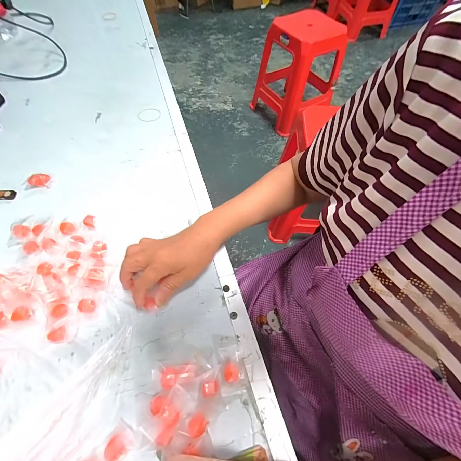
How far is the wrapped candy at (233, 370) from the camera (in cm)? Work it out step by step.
Endpoints: (228, 345), (238, 394)
True size ≈ 6.1 cm
Size in pixels = √((238 − 228)² + (394 − 345)²) = 50 px
Focal length ≈ 230 px
Depth = focal length × true size ÷ size in pixels = 230 × 6.1 ÷ 50 = 28.1 cm
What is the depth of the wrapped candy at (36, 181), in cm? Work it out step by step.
Endpoints: (25, 181), (51, 180)
True size ≈ 4.6 cm
Size in pixels = √((51 − 25)² + (181 − 180)²) = 26 px
Depth = focal length × true size ÷ size in pixels = 230 × 4.6 ÷ 26 = 40.7 cm
